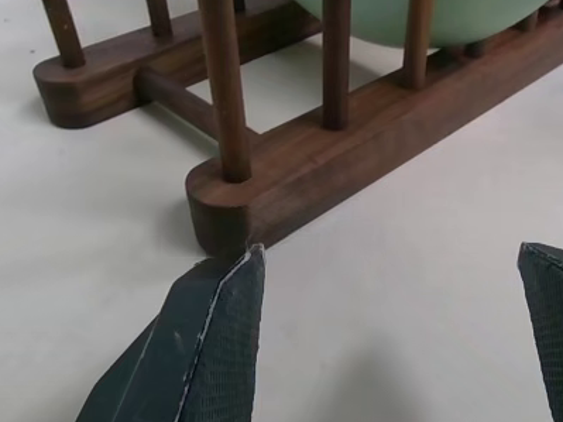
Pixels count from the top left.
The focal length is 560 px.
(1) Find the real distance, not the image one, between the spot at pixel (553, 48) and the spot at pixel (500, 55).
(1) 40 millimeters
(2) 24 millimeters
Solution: 1
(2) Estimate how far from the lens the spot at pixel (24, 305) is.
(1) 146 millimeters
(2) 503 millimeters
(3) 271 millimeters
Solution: 1
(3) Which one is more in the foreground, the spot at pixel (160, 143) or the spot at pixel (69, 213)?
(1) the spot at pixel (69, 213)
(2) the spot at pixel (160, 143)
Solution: 1
